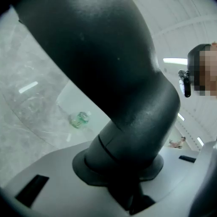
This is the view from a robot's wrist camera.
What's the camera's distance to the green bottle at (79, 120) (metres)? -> Approximately 0.467 metres.
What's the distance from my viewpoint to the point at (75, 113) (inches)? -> 21.1 inches or so.
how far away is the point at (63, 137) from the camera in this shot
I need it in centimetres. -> It's roughly 40.3 centimetres from the lens.
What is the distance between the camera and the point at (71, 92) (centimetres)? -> 43.9 centimetres, roughly.
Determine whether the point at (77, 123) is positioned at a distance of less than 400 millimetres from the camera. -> No.
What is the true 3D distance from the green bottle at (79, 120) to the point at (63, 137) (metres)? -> approx 0.169 metres
